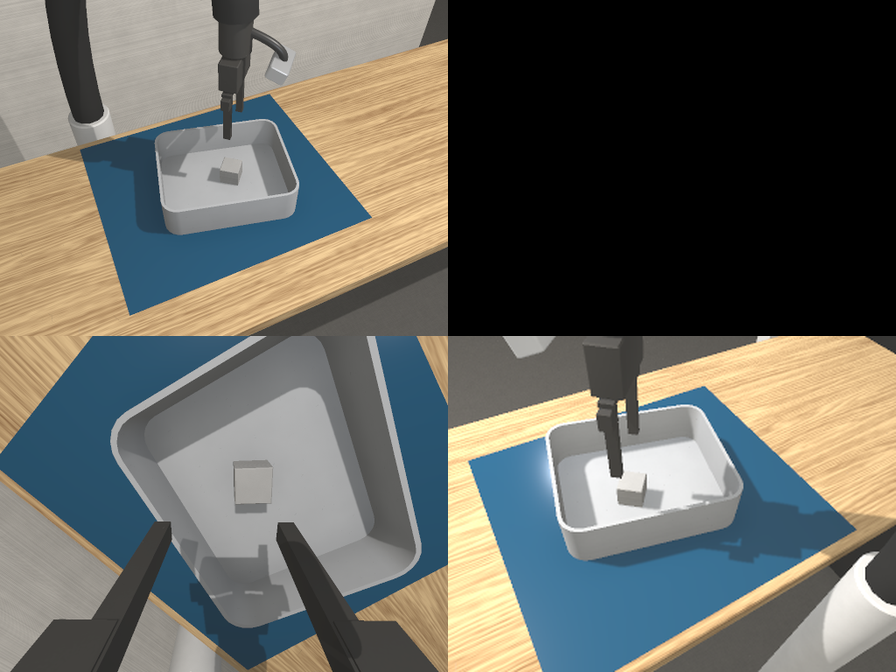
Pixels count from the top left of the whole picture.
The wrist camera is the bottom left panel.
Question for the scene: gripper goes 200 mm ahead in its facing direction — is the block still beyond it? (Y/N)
N.
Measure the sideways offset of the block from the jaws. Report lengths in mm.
27 right
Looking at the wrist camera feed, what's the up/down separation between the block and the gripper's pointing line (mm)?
9 up
